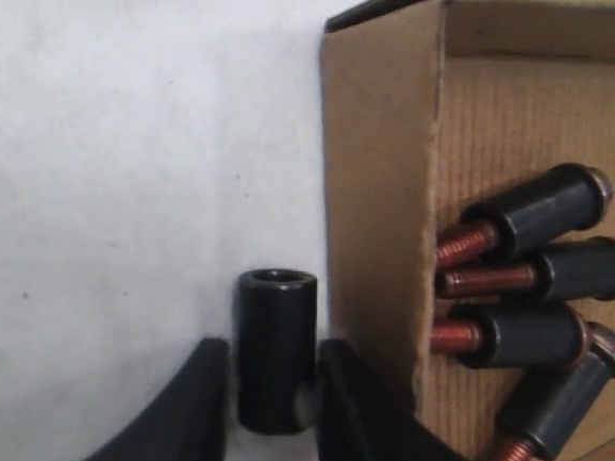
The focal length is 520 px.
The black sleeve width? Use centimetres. 1.7 cm.
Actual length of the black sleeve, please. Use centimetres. 3.5 cm.
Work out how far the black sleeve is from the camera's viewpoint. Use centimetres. 10.5 cm.
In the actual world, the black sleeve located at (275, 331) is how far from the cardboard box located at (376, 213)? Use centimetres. 3.1 cm.
